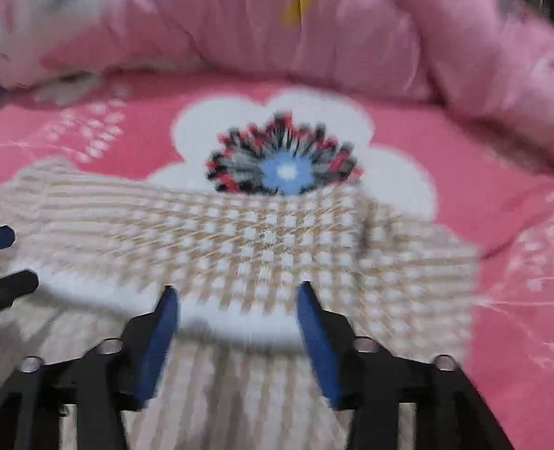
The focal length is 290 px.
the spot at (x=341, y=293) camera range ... 15.6 centimetres
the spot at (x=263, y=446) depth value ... 12.5 centimetres
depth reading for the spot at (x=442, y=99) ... 26.2 centimetres
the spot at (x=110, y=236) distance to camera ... 17.3 centimetres
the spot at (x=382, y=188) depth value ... 23.9 centimetres
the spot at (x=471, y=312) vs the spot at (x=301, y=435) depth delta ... 3.1 centimetres
